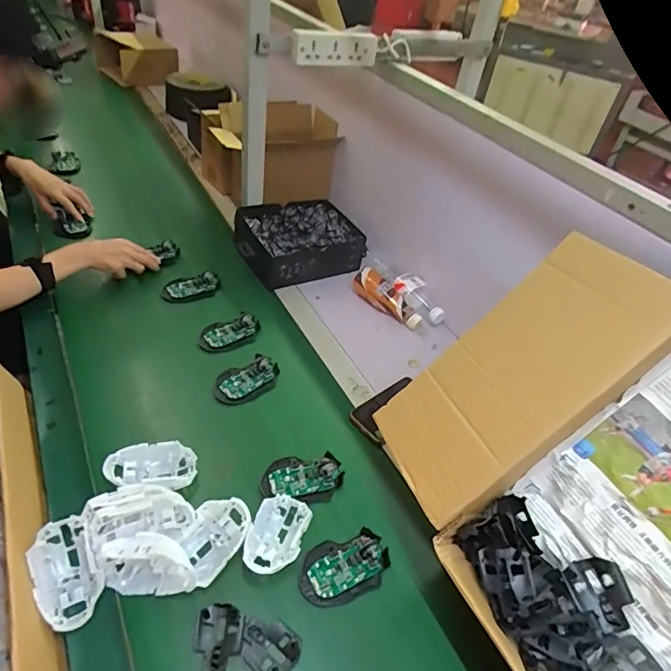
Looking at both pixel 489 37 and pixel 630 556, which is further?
pixel 489 37

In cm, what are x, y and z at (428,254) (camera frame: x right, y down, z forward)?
(27.5, -24.0, 142.1)

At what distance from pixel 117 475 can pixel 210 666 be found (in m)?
0.252

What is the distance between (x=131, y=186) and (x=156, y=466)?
0.849 metres

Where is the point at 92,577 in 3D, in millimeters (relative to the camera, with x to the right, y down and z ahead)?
(-270, 270, 535)

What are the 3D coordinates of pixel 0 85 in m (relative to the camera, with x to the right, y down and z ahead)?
(-0.566, -0.423, 0.811)

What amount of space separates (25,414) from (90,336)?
0.159 m

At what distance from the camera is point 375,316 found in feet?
3.280

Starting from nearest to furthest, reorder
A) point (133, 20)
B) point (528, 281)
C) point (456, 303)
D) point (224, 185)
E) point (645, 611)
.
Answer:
point (645, 611) < point (528, 281) < point (224, 185) < point (456, 303) < point (133, 20)

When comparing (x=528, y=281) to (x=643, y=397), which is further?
(x=528, y=281)

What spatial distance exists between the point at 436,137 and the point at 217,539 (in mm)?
1033

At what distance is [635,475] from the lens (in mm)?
500

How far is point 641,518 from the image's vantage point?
1.597 feet

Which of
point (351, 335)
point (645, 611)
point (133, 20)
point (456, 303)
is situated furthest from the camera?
point (133, 20)

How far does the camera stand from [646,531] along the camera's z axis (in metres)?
0.481

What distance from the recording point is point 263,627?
21.16 inches

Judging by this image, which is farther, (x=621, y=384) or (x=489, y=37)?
(x=489, y=37)

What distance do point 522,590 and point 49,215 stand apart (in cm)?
109.6

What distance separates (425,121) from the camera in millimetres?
1142

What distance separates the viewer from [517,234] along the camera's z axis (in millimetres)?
1267

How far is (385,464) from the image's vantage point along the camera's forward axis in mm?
738

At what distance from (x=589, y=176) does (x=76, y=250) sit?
2.764 feet

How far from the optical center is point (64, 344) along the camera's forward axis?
81.5 centimetres
